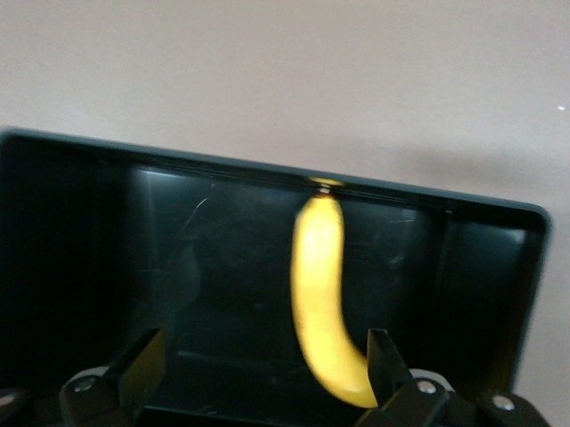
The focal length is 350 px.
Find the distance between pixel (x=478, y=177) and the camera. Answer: ~28.9 centimeters
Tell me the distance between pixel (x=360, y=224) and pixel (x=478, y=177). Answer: ~10.7 centimeters
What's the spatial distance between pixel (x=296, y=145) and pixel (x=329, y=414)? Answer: ~24.4 centimeters
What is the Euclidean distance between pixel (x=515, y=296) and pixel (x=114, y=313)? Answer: ~31.2 centimeters
